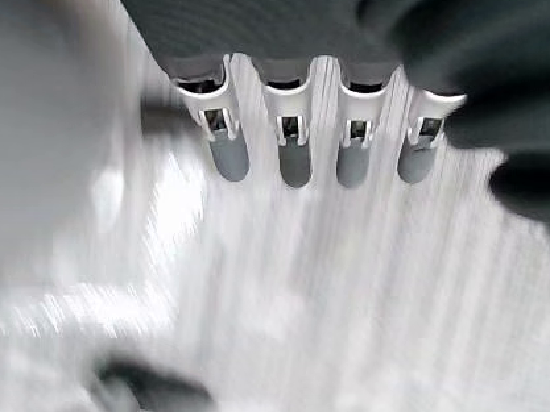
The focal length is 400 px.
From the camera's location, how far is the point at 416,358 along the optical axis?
1.897 feet

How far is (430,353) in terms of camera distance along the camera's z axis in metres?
0.58

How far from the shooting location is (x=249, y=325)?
1.865 ft

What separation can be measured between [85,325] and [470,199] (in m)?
0.57

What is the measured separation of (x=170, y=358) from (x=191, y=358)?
0.03 m

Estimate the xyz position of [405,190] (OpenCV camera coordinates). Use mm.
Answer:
(185, -23, 549)

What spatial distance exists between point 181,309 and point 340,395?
273mm

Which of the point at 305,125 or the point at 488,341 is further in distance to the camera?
the point at 488,341

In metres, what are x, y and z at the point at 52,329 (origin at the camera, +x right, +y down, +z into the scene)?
(-0.303, 0.171, 0.576)

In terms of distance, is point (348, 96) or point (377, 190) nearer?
point (348, 96)

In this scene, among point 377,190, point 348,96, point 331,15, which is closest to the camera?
point 331,15

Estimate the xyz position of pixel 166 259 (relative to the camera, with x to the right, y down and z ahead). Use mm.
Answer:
(-143, 74, 558)

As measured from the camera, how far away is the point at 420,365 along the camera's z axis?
580 millimetres

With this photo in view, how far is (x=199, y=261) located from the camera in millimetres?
558

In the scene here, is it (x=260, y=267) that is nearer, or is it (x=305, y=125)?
(x=305, y=125)

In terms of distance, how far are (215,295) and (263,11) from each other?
0.52 metres

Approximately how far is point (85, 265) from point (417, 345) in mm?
486

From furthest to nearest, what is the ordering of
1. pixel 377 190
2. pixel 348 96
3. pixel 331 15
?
pixel 377 190
pixel 348 96
pixel 331 15

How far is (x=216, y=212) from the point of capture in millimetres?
552

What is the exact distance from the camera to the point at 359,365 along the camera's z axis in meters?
0.58

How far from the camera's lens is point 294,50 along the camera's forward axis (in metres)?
0.09

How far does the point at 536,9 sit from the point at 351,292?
54.8cm

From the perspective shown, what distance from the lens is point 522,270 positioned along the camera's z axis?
1.847ft
